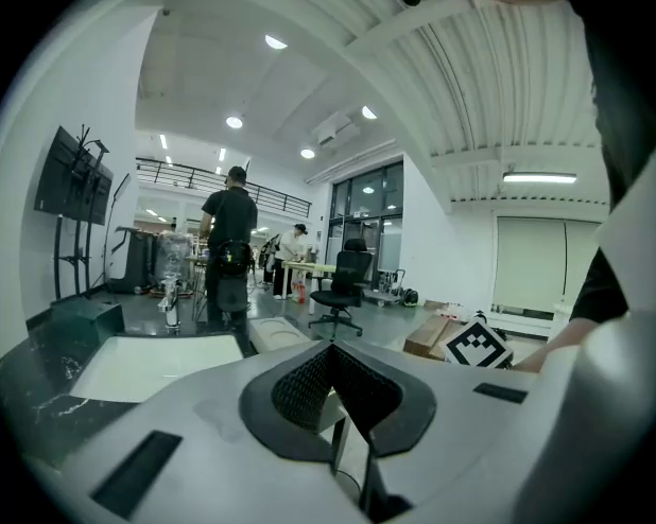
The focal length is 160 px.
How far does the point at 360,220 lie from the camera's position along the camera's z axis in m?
5.386

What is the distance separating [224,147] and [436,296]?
7980 mm

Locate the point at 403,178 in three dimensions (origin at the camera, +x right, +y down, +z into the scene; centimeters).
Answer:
(233.2, -257.4, 434.9)

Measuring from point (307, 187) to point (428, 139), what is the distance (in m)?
5.824

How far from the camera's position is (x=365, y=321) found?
2.294 metres

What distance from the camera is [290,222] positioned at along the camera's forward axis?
6.197 m

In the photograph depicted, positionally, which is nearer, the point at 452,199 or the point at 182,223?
the point at 452,199

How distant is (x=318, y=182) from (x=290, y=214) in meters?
1.872

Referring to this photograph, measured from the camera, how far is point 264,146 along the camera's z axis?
5.002m

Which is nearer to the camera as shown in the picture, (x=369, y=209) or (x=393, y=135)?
(x=393, y=135)

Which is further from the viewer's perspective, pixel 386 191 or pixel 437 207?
pixel 386 191

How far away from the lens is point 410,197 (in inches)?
153.42

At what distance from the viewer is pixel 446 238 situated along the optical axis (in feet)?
10.823

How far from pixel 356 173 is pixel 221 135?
4.959 m

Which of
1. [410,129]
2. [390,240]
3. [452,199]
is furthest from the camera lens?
[390,240]

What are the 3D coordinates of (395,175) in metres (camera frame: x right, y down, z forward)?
(2.152, -2.777, 4.552)

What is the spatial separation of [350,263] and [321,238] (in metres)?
4.296

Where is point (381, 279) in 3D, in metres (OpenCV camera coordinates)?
(1.667, 0.547, 4.827)

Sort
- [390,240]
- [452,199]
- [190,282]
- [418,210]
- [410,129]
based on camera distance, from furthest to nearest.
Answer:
1. [390,240]
2. [418,210]
3. [452,199]
4. [190,282]
5. [410,129]

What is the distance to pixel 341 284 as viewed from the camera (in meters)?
2.027

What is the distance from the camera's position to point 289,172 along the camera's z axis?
6188 mm

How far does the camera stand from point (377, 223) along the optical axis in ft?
16.382

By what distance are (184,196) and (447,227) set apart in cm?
732.5
